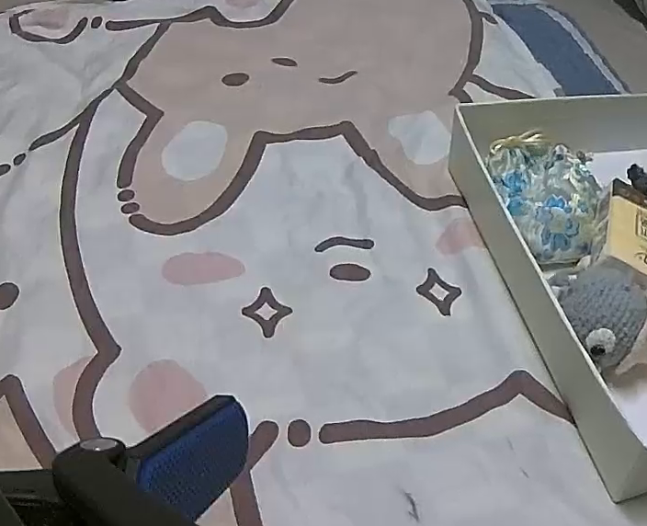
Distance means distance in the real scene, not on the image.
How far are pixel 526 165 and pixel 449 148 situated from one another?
0.070 m

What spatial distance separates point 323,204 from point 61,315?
7.14 inches

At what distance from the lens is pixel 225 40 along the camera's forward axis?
1.958 feet

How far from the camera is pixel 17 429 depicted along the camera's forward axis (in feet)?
1.053

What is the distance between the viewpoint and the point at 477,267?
1.329 ft

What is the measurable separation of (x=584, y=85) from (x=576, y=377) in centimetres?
33.1

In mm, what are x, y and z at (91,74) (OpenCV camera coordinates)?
(-209, -160, 563)

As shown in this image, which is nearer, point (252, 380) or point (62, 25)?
point (252, 380)

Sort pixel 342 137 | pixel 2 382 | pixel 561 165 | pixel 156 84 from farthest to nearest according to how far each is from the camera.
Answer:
1. pixel 156 84
2. pixel 342 137
3. pixel 561 165
4. pixel 2 382

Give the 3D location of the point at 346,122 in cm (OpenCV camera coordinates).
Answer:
(1.6, -10.4, 50.6)

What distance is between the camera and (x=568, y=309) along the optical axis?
12.69 inches

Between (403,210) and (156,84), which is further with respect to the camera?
(156,84)

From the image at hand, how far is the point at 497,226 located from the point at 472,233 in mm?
43

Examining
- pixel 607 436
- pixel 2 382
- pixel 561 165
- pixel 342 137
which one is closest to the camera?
pixel 607 436

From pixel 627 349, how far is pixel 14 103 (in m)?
0.503

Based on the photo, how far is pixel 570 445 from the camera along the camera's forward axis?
0.311m

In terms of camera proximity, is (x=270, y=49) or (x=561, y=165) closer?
(x=561, y=165)

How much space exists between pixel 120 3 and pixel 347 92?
284 millimetres

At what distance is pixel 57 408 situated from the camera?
0.331 meters

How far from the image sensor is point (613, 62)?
2.028ft

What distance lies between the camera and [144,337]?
36.9 centimetres

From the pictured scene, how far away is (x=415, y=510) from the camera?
29.4cm

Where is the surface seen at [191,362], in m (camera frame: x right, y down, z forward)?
(-0.071, 0.052, 0.357)
